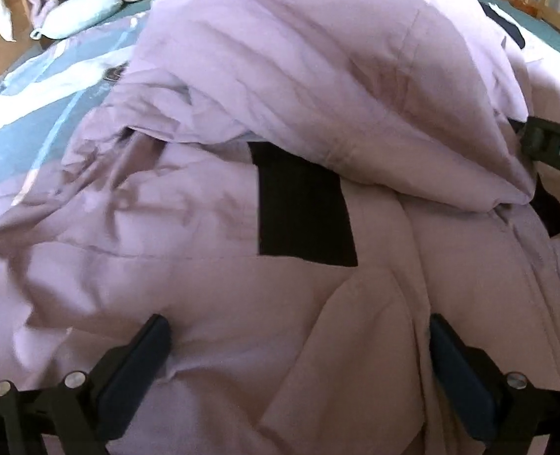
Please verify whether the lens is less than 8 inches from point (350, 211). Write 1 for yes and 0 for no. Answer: 1
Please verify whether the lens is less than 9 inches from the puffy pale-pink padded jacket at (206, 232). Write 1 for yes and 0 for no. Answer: 1
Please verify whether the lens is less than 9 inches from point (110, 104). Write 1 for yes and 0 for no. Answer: 1
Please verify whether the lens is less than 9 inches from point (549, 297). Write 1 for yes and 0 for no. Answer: 1
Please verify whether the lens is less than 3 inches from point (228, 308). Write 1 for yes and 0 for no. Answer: 0
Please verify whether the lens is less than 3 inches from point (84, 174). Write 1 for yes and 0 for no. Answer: 0
